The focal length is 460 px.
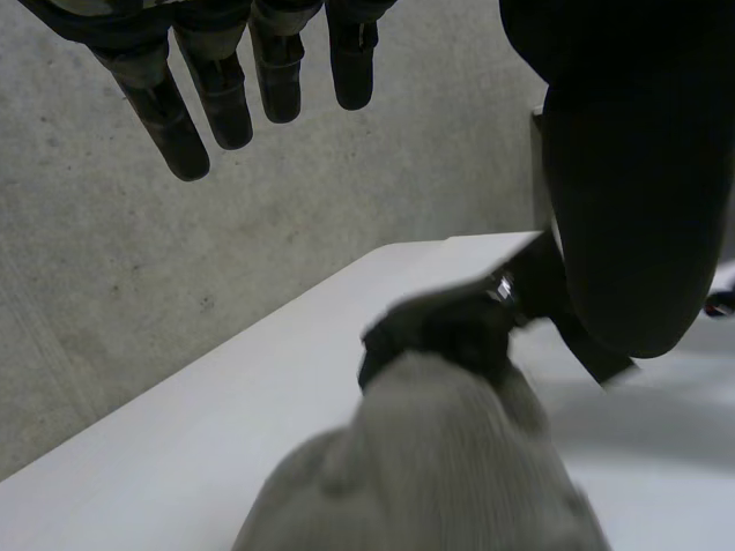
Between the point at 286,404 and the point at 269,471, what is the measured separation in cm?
10.6

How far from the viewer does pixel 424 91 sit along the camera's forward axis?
1167mm

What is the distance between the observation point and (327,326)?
0.67m

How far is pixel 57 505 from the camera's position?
1.455 feet

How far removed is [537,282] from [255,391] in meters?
0.38

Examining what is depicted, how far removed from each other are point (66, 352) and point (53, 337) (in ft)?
0.08

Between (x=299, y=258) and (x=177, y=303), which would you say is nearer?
(x=177, y=303)

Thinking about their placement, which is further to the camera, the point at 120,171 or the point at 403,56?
the point at 403,56

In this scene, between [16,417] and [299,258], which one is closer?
[16,417]

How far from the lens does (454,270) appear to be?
72.7cm

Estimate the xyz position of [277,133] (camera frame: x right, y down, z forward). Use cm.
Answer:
(-16.3, -25.9, 82.7)

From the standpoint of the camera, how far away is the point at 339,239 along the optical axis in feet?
3.09

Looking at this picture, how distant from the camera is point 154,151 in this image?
2.177 feet

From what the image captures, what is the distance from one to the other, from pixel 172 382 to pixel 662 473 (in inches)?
23.35

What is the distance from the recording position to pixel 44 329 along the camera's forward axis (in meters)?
0.56

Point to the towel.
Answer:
[436,485]

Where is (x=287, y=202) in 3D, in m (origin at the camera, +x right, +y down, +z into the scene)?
(-0.149, -0.135, 0.843)

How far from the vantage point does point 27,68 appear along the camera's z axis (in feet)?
1.81
